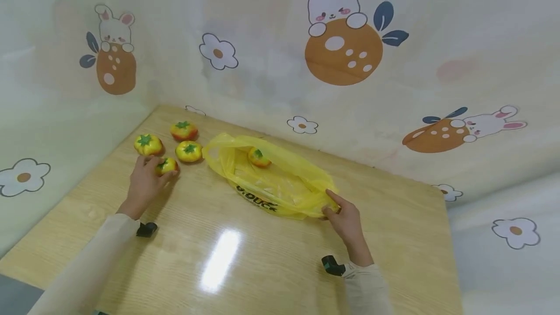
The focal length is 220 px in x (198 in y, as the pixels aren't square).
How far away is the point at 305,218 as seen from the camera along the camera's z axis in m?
0.562

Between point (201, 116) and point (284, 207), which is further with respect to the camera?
point (201, 116)

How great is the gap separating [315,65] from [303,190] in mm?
380

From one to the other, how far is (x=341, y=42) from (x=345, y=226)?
0.386 m

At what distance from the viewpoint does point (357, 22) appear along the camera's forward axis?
33.2cm

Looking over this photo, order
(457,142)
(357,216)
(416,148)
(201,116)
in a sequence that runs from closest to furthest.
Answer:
(357,216) → (457,142) → (416,148) → (201,116)

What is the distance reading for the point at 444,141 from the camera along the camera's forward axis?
529 mm

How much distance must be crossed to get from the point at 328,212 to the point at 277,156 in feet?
0.673

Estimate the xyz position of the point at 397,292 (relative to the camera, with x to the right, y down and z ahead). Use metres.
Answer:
(0.295, 0.348, 0.499)

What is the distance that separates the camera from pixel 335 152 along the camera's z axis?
0.702 m

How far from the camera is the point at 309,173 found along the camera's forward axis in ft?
2.014

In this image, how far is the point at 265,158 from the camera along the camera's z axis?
0.591 m

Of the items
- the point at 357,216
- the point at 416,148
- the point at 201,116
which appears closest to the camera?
the point at 357,216

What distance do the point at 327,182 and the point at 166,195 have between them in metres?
0.435

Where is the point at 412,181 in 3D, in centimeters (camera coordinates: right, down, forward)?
(47.3, 8.7, 71.6)

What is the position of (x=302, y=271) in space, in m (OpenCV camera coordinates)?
(0.073, 0.294, 0.501)

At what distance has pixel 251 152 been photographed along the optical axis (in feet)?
2.059

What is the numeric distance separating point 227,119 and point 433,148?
599 mm

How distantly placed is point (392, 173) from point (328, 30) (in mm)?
557

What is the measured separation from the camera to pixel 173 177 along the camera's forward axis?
56.1 centimetres

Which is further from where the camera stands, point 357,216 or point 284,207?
point 284,207

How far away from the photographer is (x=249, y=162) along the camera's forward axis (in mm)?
646

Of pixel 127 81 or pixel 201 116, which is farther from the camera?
pixel 201 116
